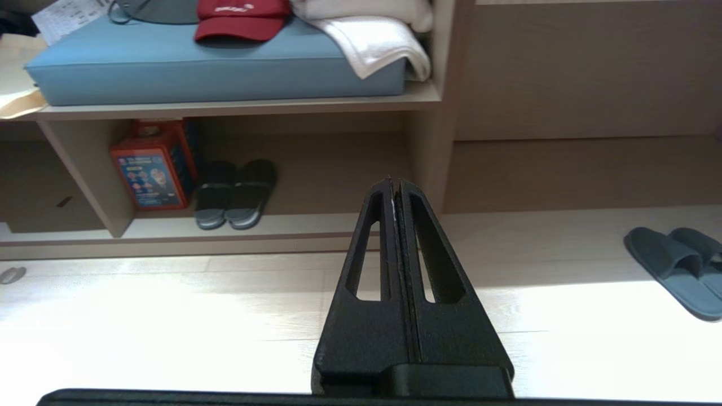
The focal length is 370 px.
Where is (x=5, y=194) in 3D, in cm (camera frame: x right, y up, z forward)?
(-105.0, 3.1, 106.8)

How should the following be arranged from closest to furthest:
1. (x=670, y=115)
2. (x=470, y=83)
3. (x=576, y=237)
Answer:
1. (x=576, y=237)
2. (x=470, y=83)
3. (x=670, y=115)

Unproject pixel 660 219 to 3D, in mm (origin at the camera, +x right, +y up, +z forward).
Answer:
(866, -41, 1059)

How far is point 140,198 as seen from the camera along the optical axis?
3.203ft

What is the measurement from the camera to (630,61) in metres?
1.203

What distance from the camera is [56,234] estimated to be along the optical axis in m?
0.948

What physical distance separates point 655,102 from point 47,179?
2.041 meters

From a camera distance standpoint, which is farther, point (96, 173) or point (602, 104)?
point (602, 104)

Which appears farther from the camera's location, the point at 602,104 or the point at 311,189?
the point at 602,104

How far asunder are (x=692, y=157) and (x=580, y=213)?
1.899 feet

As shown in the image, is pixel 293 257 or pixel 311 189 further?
pixel 311 189

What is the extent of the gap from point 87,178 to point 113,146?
0.112m

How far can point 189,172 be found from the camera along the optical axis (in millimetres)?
1030

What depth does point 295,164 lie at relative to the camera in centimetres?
117.0

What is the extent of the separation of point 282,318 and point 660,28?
4.631 ft

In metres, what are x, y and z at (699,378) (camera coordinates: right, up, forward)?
(0.673, -0.347, 0.728)

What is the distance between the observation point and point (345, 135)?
1298 millimetres

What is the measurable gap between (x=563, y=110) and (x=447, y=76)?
84.3 cm

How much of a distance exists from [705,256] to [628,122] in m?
0.626

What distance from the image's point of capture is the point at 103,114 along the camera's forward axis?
2.355 feet

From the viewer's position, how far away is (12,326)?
831 millimetres

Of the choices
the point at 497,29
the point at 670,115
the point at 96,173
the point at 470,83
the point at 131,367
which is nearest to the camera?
the point at 131,367

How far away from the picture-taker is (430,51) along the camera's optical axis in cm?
79.5
